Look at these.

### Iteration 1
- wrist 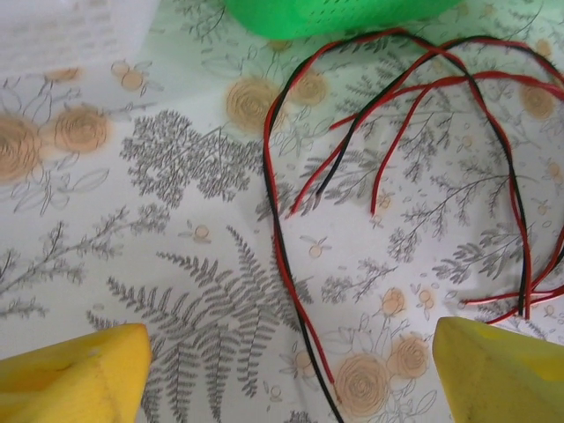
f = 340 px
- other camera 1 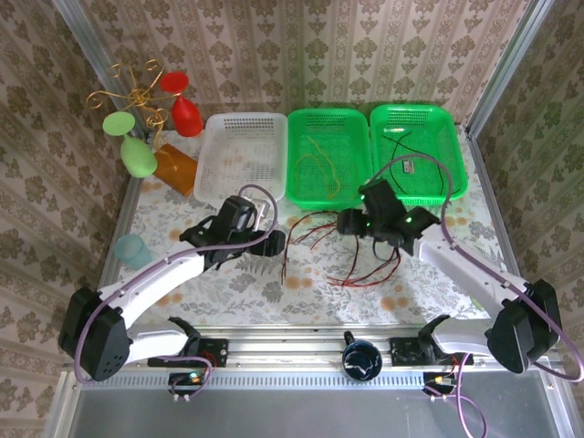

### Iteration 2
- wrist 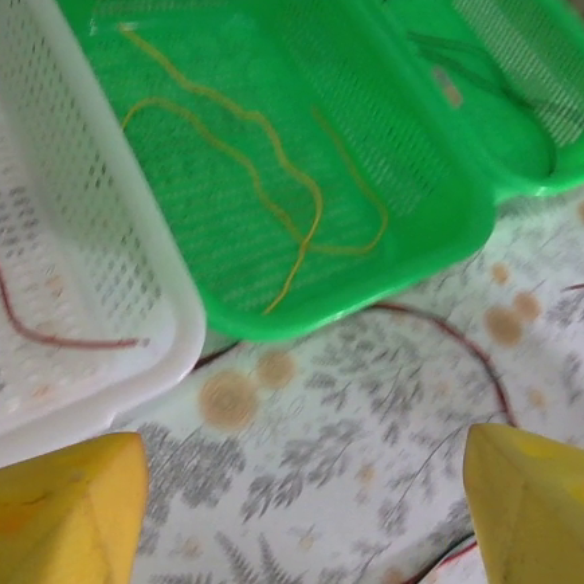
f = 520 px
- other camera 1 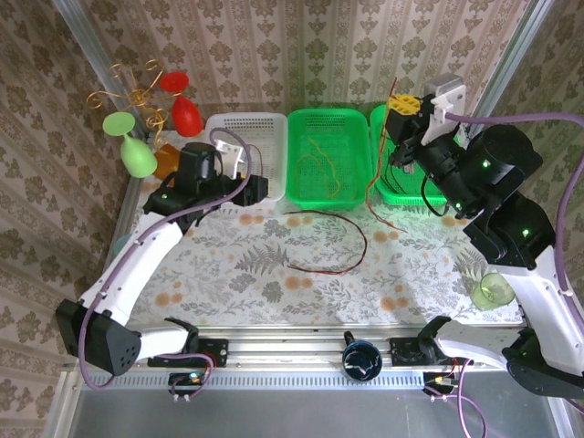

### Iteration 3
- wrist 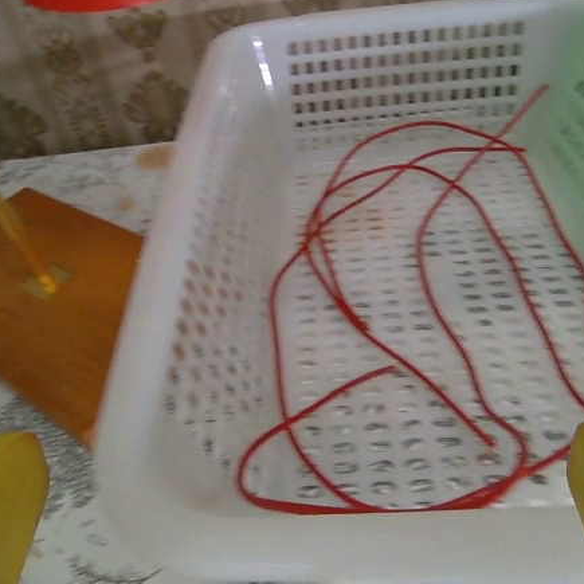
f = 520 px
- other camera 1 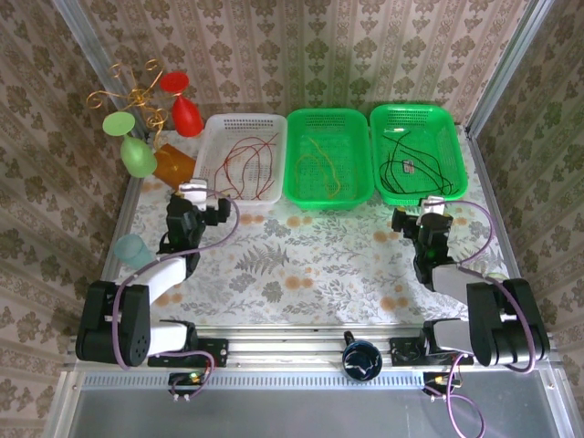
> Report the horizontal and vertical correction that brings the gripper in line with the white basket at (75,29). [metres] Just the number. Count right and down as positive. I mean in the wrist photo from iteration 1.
(-0.091, -0.079)
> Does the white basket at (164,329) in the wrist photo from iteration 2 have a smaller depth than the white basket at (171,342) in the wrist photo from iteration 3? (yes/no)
no
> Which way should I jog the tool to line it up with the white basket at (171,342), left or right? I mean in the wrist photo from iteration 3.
left
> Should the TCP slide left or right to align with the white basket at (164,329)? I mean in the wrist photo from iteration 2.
left
